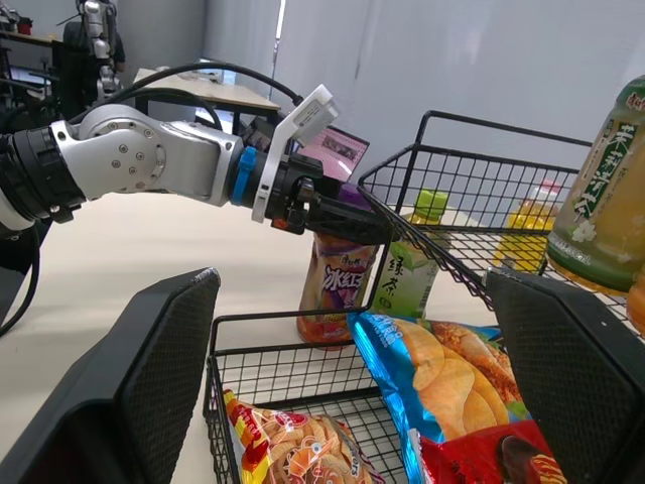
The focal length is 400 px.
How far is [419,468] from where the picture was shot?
207 mm

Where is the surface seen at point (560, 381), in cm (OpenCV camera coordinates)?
(4.4, 2.5, 7.2)

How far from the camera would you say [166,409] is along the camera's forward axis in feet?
0.227

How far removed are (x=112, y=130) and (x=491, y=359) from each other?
0.990 ft

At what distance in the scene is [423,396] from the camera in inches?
9.45

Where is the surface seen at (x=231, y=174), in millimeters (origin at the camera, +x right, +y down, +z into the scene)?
(-74, -55, 309)

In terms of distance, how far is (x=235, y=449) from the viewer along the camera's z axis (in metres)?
0.214

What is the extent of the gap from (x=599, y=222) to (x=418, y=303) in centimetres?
19.5

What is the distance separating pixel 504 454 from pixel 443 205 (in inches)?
8.75

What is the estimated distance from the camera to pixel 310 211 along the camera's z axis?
0.305 m

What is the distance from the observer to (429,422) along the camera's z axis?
0.229 m

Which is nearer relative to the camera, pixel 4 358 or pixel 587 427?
pixel 587 427

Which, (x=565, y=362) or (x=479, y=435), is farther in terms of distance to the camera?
(x=479, y=435)

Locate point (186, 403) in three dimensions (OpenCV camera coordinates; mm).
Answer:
(-28, 32, 79)

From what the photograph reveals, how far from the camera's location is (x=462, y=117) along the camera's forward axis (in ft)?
0.824

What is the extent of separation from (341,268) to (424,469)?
0.170 m

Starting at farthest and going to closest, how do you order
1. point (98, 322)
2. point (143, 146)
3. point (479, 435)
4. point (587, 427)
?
1. point (98, 322)
2. point (143, 146)
3. point (479, 435)
4. point (587, 427)

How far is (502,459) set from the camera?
19.9 centimetres

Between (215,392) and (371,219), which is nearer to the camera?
(215,392)

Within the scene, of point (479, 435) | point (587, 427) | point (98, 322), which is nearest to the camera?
point (587, 427)

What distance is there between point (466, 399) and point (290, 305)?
0.236 meters

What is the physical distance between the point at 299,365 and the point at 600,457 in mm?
304

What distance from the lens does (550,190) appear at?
489mm
